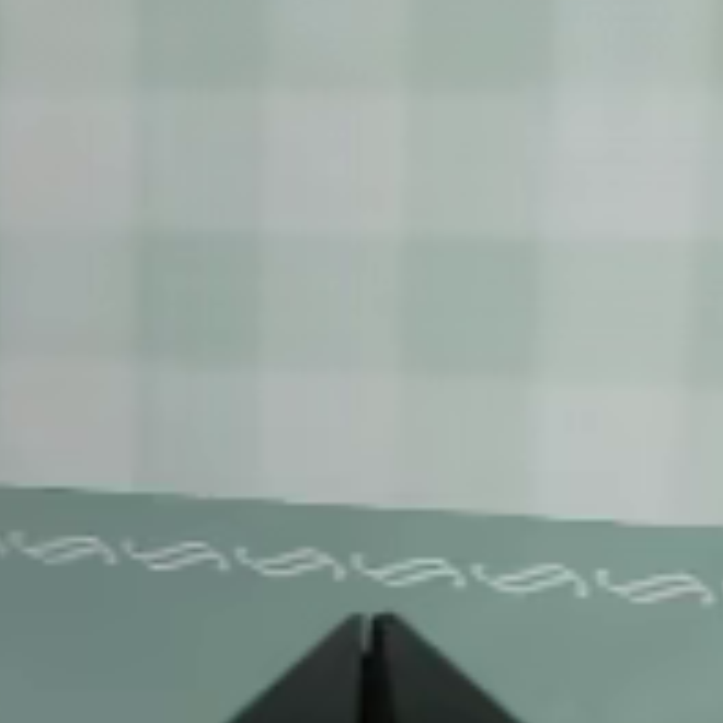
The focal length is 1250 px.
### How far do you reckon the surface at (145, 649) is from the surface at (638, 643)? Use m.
0.155m.

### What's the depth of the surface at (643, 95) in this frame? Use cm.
35.5cm.

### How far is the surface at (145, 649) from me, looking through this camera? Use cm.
40.2cm.

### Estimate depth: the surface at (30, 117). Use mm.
391mm.

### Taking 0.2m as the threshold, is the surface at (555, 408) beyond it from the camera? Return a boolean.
True

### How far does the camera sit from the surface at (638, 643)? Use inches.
14.7in.

